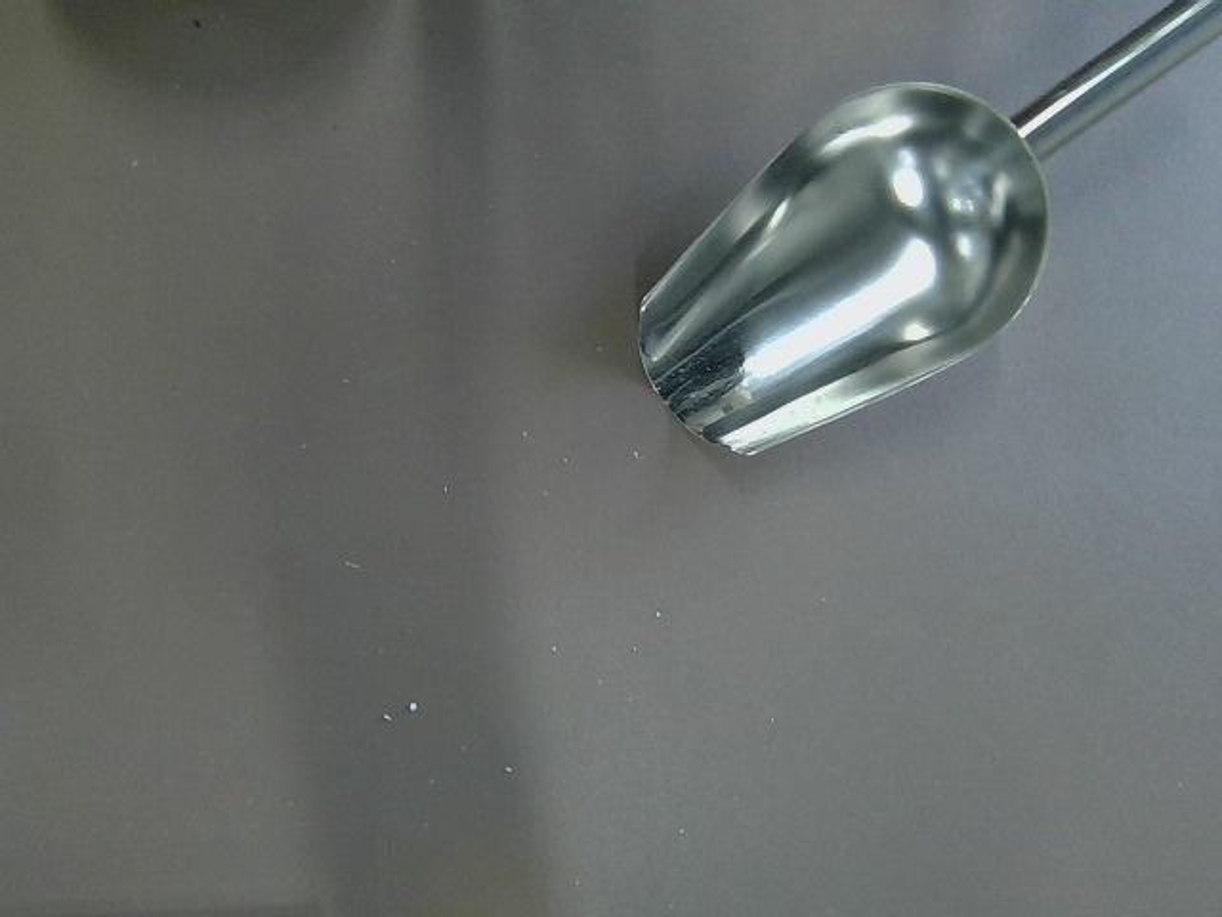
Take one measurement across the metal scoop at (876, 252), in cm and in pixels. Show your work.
Physical size: about 18.8 cm
Opposite edges: (685, 423), (1096, 57)
Size in pixels = sqrt((1096 - 685)^2 + (423 - 57)^2) = 550 px
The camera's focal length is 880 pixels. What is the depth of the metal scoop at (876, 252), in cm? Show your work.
Depth = focal length * physical size / size in pixels = 880 * 18.8 / 550 = 30.1 cm
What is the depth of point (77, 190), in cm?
33.9
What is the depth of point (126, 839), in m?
0.349
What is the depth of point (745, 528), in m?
0.346
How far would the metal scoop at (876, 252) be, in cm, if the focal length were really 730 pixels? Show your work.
Depth = focal length * physical size / size in pixels = 730 * 18.8 / 550 = 25.0 cm
